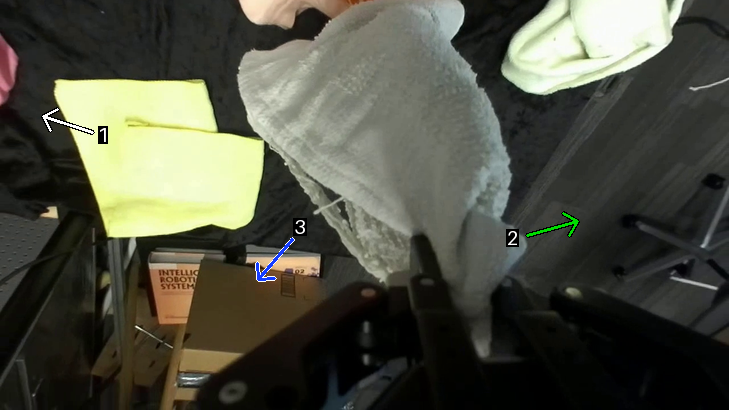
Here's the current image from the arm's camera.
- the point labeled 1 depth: 46.6 cm
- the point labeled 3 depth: 110.5 cm
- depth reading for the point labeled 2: 190.4 cm
